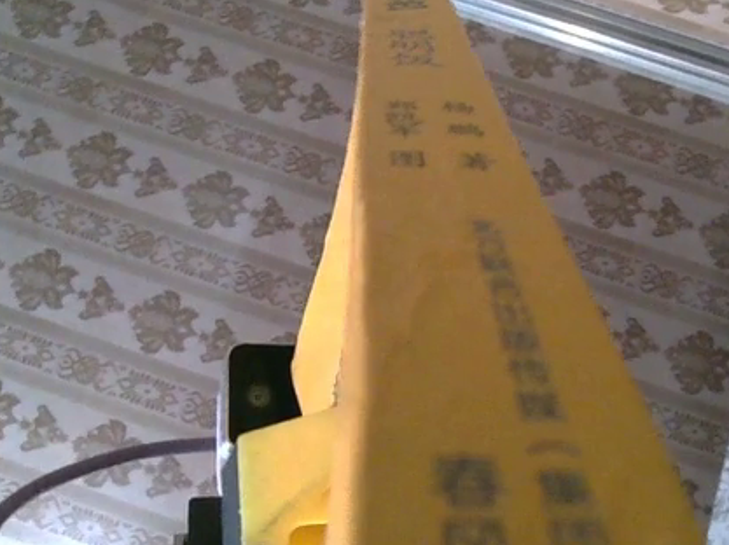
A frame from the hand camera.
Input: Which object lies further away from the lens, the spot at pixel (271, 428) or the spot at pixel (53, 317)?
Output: The spot at pixel (53, 317) is the more distant one.
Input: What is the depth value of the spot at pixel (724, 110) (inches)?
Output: Looks like 29.2 in.
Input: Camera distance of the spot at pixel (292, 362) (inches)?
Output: Roughly 9.8 in from the viewpoint.
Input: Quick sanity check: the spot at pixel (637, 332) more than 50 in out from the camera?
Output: no
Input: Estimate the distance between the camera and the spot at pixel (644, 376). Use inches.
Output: Looks like 26.7 in.
